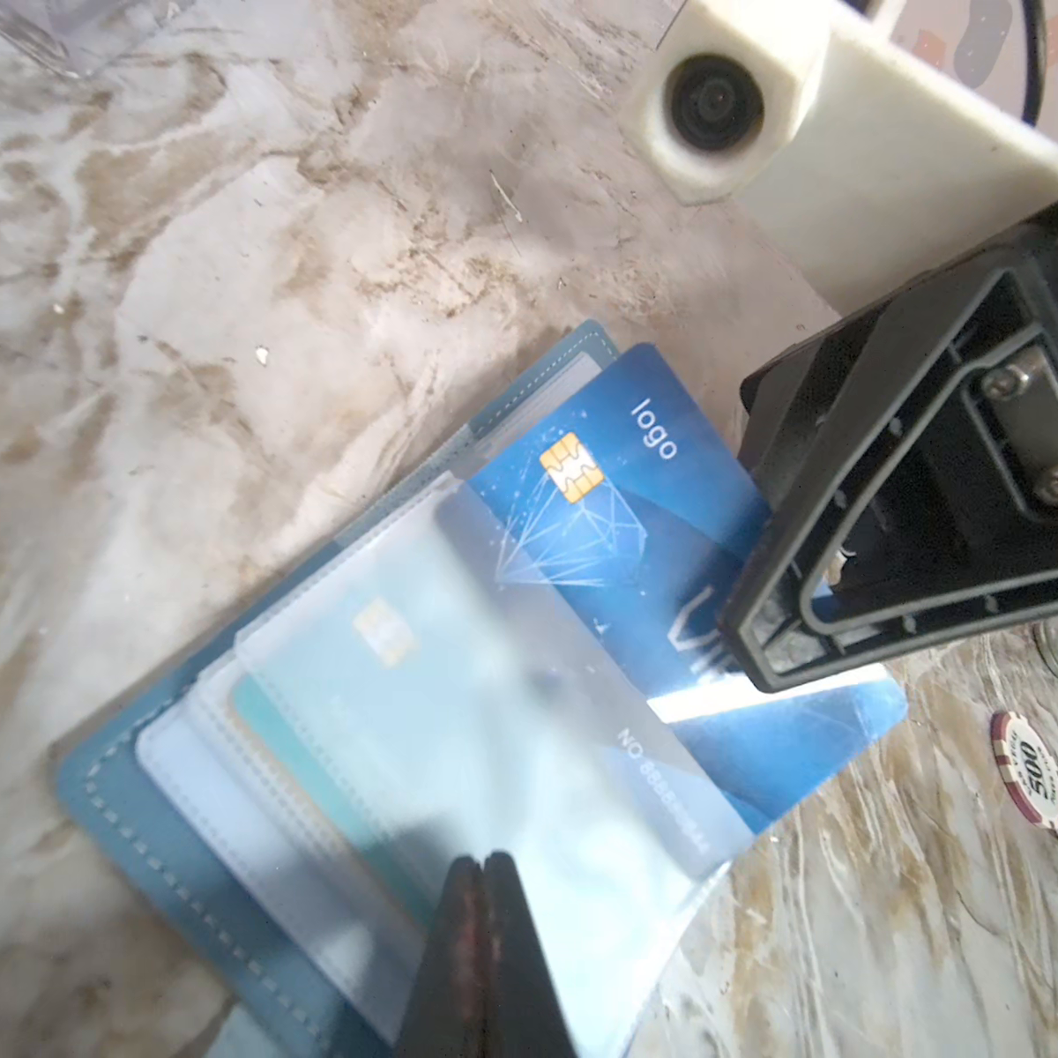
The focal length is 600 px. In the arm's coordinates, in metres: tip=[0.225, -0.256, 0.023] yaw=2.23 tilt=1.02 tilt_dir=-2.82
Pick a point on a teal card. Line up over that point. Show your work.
Teal card: at (305, 733)
Where the gripper would land: (432, 899)
Error right in the picture: about -0.028 m
Error up in the picture: about 0.022 m
Picture right, in the arm's axes = (cos(yaw), sin(yaw)) = (cos(2.23), sin(2.23)) = (-0.612, 0.790)
Picture up, in the arm's axes = (-sin(yaw), cos(yaw)) = (-0.790, -0.612)
Move = error right * picture right + error up * picture up = -0.028 * (-0.612, 0.790) + 0.022 * (-0.790, -0.612) = (0.000, -0.036) m
Goal = tip + move = (0.225, -0.256) + (0.000, -0.036) = (0.225, -0.292) m
Distance to move = sqrt(0.000^2 + (-0.036)^2) = 0.036 m
Lined up to begin with (within 0.02 m)? 0.036 >= 0.02, so no
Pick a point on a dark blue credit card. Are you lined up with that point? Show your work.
Dark blue credit card: at (606, 512)
Where the gripper would land: (432, 899)
Error right in the picture: about 0.019 m
Error up in the picture: about 0.062 m
Picture right, in the arm's axes = (cos(yaw), sin(yaw)) = (cos(2.23), sin(2.23)) = (-0.612, 0.790)
Picture up, in the arm's axes = (-sin(yaw), cos(yaw)) = (-0.790, -0.612)
Move = error right * picture right + error up * picture up = 0.019 * (-0.612, 0.790) + 0.062 * (-0.790, -0.612) = (-0.061, -0.023) m
Goal = tip + move = (0.225, -0.256) + (-0.061, -0.023) = (0.164, -0.279) m
Distance to move = sqrt((-0.061)^2 + (-0.023)^2) = 0.065 m
Lined up (within 0.02 m)? 0.065 >= 0.02, so no
